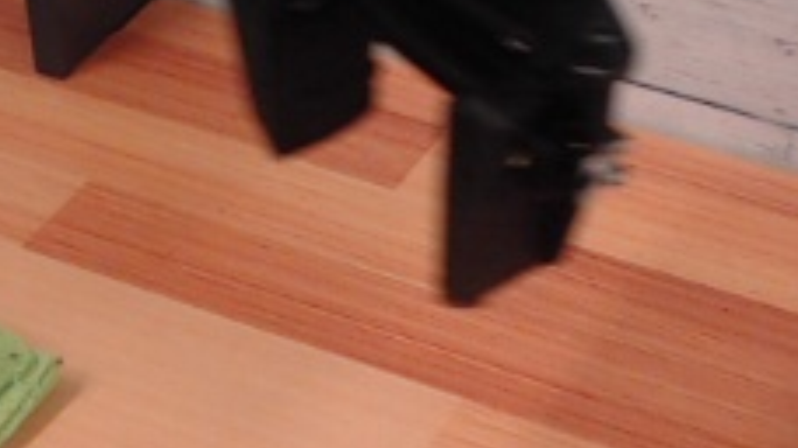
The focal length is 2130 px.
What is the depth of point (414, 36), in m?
0.373
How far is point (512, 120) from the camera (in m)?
0.349
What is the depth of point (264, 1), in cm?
39.2
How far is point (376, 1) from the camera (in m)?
0.377
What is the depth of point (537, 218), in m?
0.390
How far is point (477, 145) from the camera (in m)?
0.355
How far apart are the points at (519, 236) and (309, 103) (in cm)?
5.8
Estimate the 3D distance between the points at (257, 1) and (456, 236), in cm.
5.9
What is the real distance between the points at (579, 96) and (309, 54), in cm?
8.2
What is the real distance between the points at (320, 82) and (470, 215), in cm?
6.5
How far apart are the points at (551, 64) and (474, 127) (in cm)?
1.6
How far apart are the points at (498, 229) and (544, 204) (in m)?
0.023
